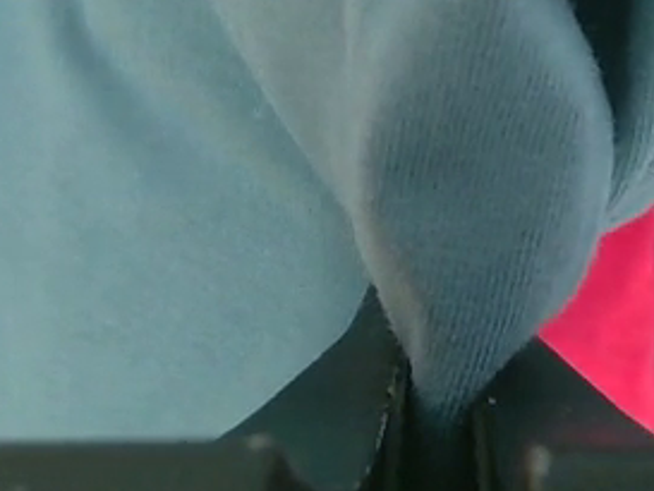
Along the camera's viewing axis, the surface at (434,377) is 9.4 cm out.
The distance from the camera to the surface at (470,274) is 9.2 cm.
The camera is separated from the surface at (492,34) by 8.3 cm.
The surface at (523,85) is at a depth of 8.5 cm.
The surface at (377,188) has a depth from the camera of 9.2 cm.
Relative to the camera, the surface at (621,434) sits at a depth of 7.7 cm.
